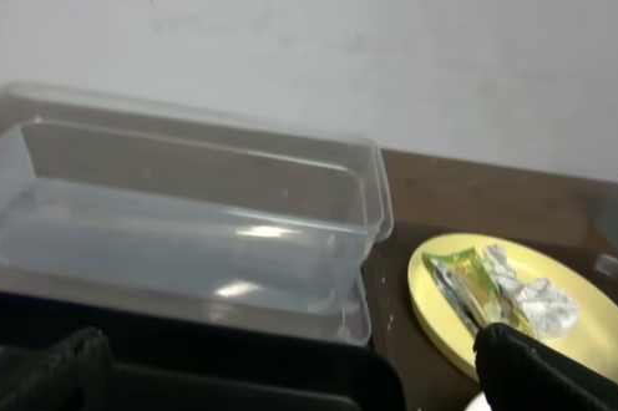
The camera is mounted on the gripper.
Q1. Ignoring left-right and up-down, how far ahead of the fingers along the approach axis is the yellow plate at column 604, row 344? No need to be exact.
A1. roughly 0.17 metres

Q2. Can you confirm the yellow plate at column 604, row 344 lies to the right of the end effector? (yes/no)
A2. yes

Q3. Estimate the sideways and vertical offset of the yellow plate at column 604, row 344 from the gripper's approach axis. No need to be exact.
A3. 0.26 metres to the right, then 0.17 metres down

